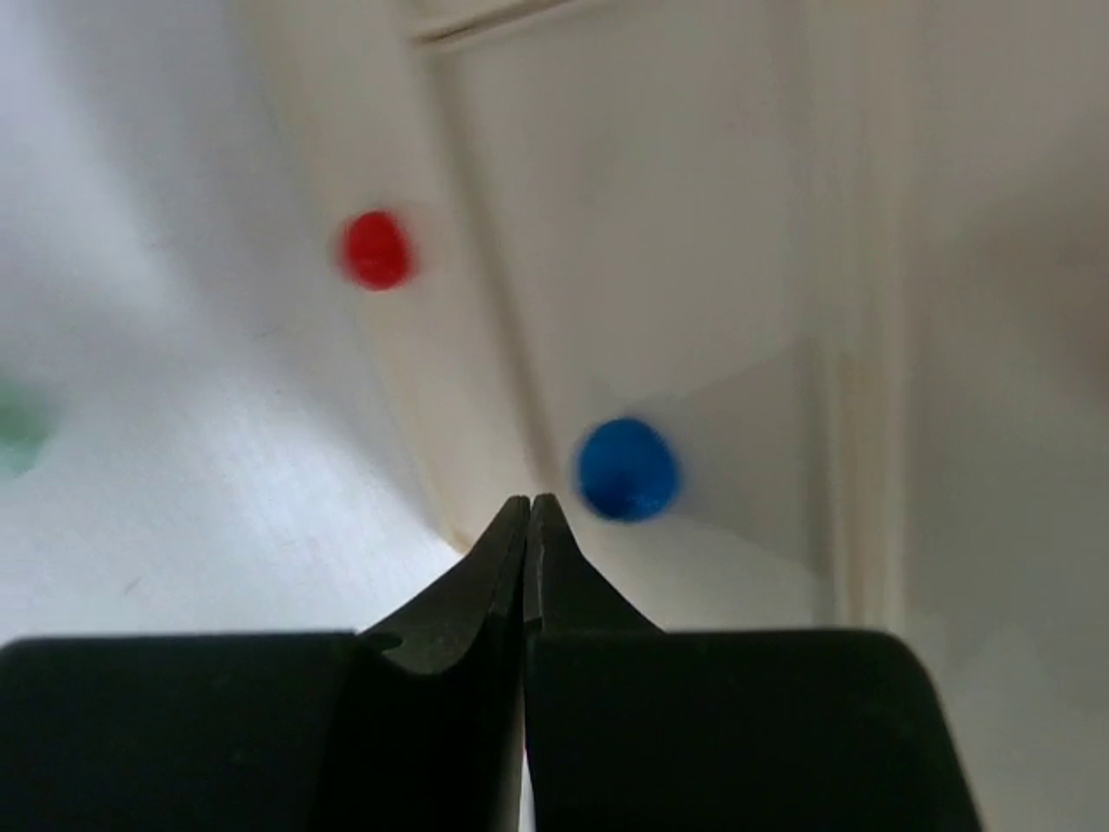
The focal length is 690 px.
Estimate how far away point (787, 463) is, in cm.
10.1
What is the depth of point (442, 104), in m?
0.127
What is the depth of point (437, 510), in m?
0.241
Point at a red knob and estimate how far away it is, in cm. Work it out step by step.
Pixel: (375, 252)
Opposite edges: (357, 216), (392, 286)
Size in the image = sqrt((392 - 357)**2 + (286 - 216)**2) = 78 px
Real size ~ 1.8 cm
Depth = focal length * real size / size in the image = 690 * 1.8 / 78 = 15.9 cm
